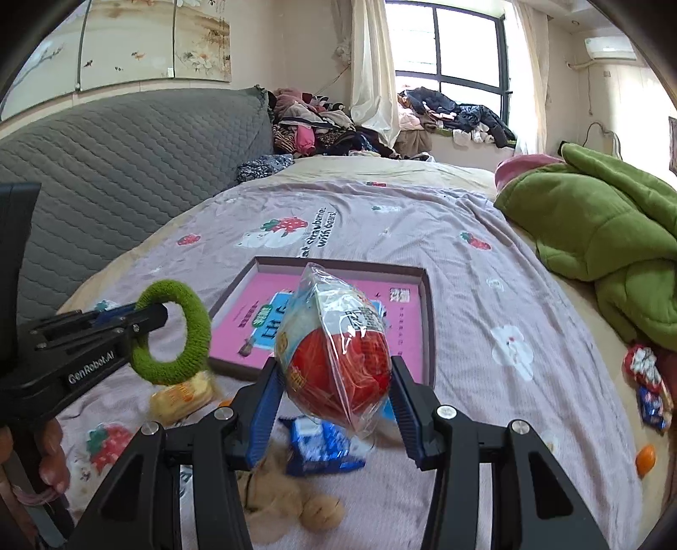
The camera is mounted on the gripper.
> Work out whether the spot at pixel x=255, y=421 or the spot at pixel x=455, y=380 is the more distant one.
The spot at pixel x=455, y=380.
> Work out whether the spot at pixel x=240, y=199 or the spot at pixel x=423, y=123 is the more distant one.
The spot at pixel x=423, y=123.
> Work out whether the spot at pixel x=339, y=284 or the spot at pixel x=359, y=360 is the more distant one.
The spot at pixel x=339, y=284.
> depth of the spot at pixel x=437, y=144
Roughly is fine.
Approximately 2188 mm.
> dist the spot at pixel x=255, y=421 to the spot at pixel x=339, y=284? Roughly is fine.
Approximately 66 mm.
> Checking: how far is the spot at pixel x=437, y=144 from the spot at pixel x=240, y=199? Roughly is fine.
Approximately 2290 mm.
